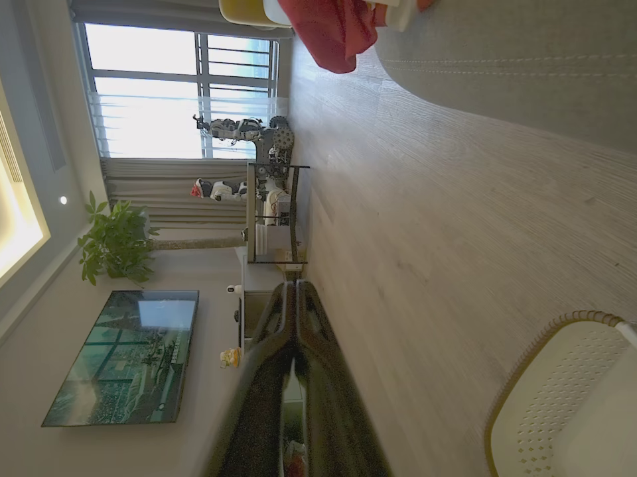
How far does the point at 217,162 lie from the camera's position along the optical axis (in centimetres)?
364.8

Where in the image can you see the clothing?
(334, 32)

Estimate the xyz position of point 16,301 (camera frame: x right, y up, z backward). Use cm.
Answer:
(-281.4, -58.8, -279.3)

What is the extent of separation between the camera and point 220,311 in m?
2.79

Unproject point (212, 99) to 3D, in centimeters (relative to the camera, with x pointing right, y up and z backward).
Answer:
(-121.5, 159.1, -364.8)

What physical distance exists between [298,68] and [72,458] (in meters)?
3.34

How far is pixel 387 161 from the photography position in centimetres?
117.1

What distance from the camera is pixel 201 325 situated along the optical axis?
2.69 metres

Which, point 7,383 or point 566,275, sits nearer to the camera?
point 566,275

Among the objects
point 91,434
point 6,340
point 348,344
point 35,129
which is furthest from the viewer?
point 35,129

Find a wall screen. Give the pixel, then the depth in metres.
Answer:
[127,358], 2.444 metres

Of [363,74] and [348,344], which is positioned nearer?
[363,74]

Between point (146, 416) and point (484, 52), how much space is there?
2605mm

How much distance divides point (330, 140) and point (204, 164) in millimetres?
2229

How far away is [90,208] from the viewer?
3.81 metres

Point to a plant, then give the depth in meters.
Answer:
(116,241), 3.305 meters

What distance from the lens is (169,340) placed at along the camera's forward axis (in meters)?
2.58

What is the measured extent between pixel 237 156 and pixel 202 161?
418mm

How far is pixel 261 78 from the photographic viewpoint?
12.140 ft

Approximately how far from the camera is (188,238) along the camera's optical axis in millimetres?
3254
